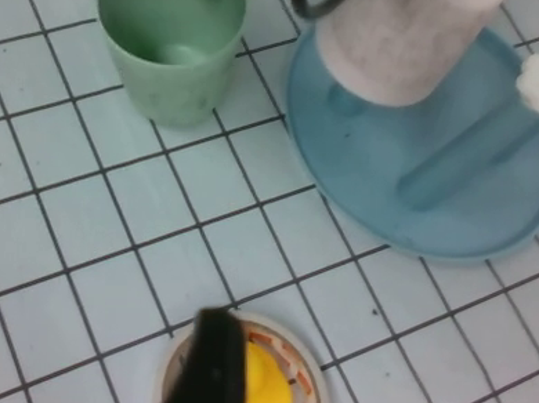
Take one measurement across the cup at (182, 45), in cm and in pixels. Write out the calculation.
Actual size ≈ 7.0 cm
Edges: (105, 35), (233, 53)
Apparent size = √((233 − 105)² + (53 − 35)²) = 129 px
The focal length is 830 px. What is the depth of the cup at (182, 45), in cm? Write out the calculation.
Distance = focal length × actual size / apparent size = 830 × 7.0 / 129 = 45.0 cm
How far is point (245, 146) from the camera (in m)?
0.49
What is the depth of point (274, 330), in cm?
43.3
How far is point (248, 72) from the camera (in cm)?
51.7
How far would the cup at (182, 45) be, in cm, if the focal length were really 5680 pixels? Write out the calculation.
Distance = focal length × actual size / apparent size = 5680 × 7.0 / 129 = 308.2 cm
